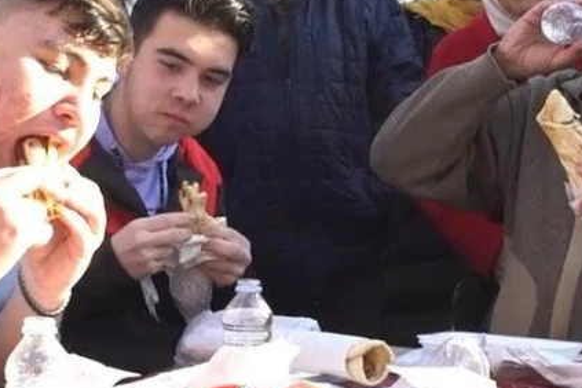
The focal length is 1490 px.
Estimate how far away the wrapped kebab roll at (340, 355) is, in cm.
267.8
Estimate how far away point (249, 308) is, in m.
2.807
